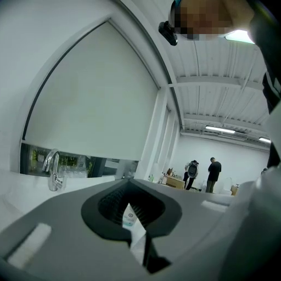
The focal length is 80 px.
Along the viewing direction, how far away is the small white plastic tube located at (129,214)?
A. 1.9 feet
B. 1.2 feet
C. 3.0 feet

B. 1.2 feet

Estimate, in the real 3D scene, the distance from the small white plastic tube located at (129,214) to pixel (180,171).
A. 6.4 feet
B. 13.3 feet

B. 13.3 feet

If I drew a straight line from pixel (108,118) to pixel (87,113), how long would it be?
A. 0.3 feet
B. 0.7 feet

B. 0.7 feet

i need the depth for pixel (87,113)
A. 3.1 feet
B. 1.9 feet
C. 1.1 feet

B. 1.9 feet

Find the difference in distance from the camera, pixel (180,171) versus pixel (127,128).
A. 5.7 feet
B. 9.0 feet

B. 9.0 feet

For this image, determine the depth of pixel (167,95).
A. 2.6 feet
B. 1.2 feet
C. 5.6 feet

C. 5.6 feet

Depth ordering question: pixel (148,118) in front of pixel (108,118) relative to the camera?
A. No
B. Yes

A. No

